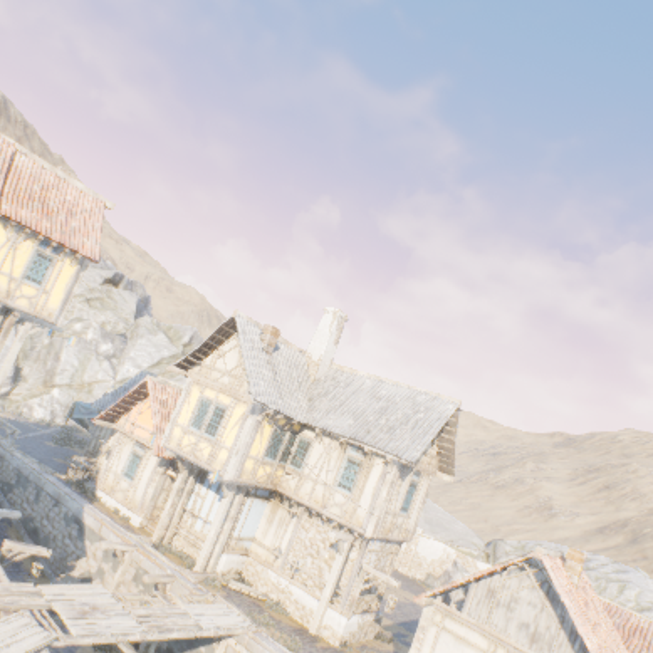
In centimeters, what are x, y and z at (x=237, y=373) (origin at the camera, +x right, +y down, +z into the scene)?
(-354, 193, 2089)

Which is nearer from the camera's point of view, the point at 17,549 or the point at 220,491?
the point at 17,549

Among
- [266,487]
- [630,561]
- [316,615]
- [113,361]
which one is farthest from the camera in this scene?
[630,561]

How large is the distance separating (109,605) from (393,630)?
45.5 ft

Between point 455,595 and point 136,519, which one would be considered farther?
point 136,519

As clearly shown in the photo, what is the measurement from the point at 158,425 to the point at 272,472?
606 centimetres

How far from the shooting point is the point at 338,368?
2481cm

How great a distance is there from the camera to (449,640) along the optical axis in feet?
55.8

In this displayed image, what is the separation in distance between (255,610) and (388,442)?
7.82 metres

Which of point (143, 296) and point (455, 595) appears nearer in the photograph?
point (455, 595)

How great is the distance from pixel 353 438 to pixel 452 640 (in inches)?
291

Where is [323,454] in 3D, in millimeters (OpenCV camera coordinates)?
(-179, 5185, 21239)

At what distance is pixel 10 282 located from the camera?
65.7 ft

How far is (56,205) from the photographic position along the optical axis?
2176 cm

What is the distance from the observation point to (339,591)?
1942 centimetres

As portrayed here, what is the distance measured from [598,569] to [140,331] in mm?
46235

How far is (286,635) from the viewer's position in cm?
1780

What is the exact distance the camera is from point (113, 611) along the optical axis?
13.9 m

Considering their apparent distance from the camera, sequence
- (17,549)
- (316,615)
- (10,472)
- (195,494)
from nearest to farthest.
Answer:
(17,549)
(316,615)
(195,494)
(10,472)

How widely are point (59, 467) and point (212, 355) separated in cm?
1308

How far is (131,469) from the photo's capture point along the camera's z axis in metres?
24.7

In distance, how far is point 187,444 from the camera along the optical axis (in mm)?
20915

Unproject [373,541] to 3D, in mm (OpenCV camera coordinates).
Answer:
(1730, 8162, 19884)
